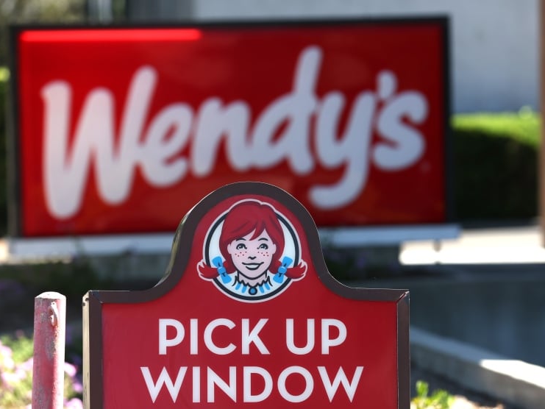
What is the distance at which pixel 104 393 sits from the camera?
14.0 feet

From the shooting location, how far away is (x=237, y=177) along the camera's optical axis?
11209mm

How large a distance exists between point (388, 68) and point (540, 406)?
5.89 meters

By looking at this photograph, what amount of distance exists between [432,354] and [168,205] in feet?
14.5

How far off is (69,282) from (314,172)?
282cm

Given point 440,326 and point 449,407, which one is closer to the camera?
point 449,407

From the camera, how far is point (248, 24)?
1116 cm

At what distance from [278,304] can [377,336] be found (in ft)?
1.46

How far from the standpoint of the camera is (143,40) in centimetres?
1099

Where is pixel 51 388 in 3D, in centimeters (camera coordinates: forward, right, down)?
(436, -91, 76)

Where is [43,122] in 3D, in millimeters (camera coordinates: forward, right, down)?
(10880, -2364, -848)

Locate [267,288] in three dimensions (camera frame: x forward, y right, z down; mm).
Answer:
(4336, -21, 347)

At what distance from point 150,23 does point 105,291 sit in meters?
7.04

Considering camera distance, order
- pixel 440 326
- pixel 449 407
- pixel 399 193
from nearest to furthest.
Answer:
pixel 449 407
pixel 440 326
pixel 399 193

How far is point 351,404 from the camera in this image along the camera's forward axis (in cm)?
438

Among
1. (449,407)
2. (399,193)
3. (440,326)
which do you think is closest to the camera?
(449,407)

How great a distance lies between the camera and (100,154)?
1100 centimetres

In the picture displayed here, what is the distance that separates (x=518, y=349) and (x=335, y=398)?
5530mm

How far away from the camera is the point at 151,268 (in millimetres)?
11276

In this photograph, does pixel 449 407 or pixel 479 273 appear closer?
pixel 449 407

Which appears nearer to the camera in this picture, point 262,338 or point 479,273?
point 262,338

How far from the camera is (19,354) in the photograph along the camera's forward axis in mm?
7718

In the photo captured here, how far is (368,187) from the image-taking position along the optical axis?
37.2 feet
